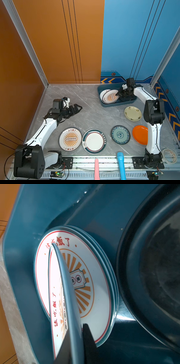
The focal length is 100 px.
1. Tell me the horizontal and vertical moves to align the end effector with the black plate at pixel 171,277. (Unit: millimetres)
Right by 85 mm, then up by 42 mm.
2. How far should the end effector advance along its axis to be level with the black plate at pixel 171,277 (millimetres)?
Roughly 16 mm.
